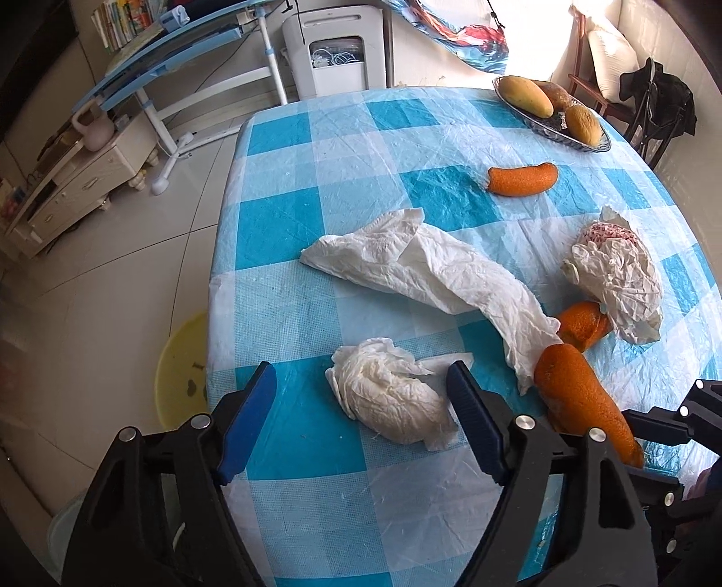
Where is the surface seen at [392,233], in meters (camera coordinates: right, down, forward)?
(0.015, -0.027, 0.125)

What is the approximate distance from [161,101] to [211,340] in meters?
1.496

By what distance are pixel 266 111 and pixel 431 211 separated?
21.1 cm

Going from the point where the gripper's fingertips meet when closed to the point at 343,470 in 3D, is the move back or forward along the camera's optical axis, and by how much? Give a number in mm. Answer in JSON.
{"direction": "back", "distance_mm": 27}

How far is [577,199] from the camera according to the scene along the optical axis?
164mm

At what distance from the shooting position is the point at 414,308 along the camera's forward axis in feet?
0.445

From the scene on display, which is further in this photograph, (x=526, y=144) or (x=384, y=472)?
(x=526, y=144)

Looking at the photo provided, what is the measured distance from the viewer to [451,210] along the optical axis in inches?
6.41

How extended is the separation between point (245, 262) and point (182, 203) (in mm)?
963

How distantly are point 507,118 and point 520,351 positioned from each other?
0.242 meters

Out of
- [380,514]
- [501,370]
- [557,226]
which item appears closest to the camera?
[380,514]

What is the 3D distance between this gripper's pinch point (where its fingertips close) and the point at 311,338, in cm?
2.6

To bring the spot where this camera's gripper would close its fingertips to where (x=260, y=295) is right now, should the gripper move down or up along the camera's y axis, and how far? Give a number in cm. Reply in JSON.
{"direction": "up", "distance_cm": 3.4}

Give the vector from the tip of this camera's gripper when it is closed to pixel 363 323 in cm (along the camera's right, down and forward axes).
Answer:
(0.2, -2.1, 0.4)

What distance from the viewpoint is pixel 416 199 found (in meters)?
0.167

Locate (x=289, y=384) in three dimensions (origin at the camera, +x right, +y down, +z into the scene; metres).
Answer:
(-0.033, 0.042, 0.123)

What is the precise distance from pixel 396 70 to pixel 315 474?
1229mm

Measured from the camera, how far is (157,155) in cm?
100.3

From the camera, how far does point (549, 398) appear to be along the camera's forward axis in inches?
3.79

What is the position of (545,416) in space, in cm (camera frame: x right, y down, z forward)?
(9.1, 6.0, 10.5)

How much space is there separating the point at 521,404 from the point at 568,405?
2.6 centimetres

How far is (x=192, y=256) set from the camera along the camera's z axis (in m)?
0.721

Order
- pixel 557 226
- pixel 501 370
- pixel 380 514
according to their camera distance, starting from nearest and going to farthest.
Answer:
pixel 380 514 < pixel 501 370 < pixel 557 226

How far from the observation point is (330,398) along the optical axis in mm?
119

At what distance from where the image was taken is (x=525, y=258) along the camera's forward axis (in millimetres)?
143

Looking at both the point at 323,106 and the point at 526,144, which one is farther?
the point at 323,106
